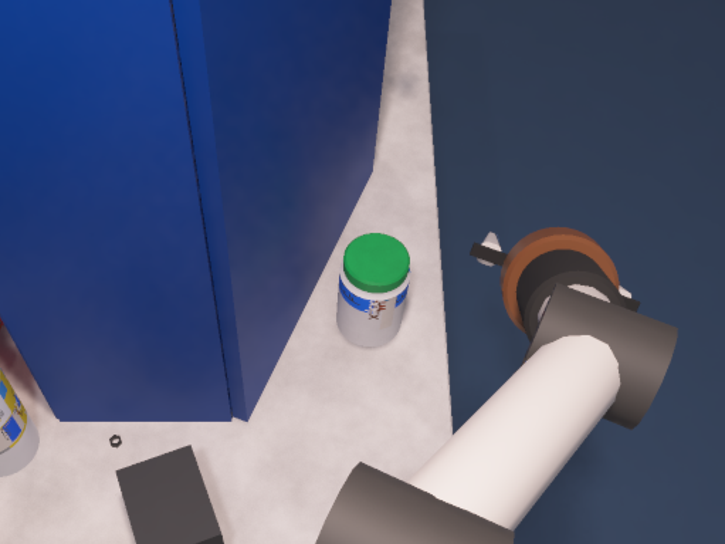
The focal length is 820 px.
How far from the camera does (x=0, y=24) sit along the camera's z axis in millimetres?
376

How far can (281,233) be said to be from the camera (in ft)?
2.05

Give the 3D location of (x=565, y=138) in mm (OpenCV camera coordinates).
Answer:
(451, -296, 1909)

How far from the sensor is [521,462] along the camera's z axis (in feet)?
1.17

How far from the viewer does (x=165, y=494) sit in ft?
1.96

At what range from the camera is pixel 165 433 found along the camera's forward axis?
0.70m

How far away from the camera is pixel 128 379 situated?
646 mm

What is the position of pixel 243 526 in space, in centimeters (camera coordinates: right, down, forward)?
(-9.7, 20.8, 65.8)

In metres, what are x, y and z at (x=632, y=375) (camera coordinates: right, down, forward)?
(0.137, 0.054, 0.431)

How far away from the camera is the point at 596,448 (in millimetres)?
1457

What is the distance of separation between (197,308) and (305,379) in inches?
7.86

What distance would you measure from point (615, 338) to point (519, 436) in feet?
0.33

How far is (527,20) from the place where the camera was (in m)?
2.15

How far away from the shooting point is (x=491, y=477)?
340mm
